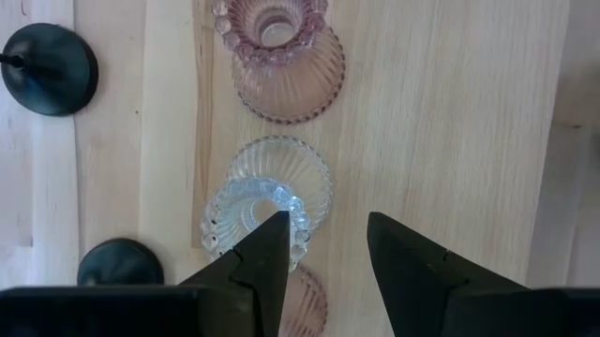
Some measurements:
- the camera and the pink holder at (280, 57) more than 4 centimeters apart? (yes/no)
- yes
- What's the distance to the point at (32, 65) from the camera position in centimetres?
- 21.6 centimeters
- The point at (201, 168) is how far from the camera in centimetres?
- 23.9 centimeters
